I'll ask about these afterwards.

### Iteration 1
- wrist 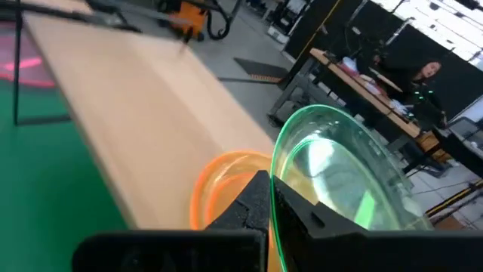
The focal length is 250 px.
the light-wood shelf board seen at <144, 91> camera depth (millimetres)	233
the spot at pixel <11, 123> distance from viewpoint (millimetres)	298

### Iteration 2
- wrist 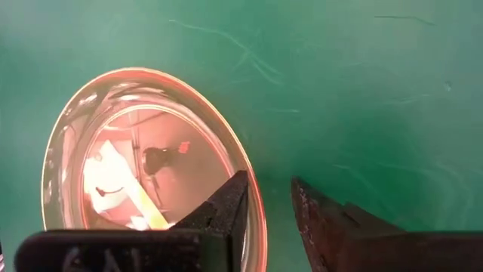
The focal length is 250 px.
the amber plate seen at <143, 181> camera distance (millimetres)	131
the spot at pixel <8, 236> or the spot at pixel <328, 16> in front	spot at pixel <328, 16>
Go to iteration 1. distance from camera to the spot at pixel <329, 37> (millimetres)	3100
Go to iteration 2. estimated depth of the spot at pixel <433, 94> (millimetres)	73
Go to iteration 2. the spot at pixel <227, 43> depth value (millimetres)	100
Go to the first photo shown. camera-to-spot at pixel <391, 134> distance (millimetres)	2453
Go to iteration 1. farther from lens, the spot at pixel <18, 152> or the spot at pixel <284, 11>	spot at pixel <284, 11>
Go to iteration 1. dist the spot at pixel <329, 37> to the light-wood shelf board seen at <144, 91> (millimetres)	3348
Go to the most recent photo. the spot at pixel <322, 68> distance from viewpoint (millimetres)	86
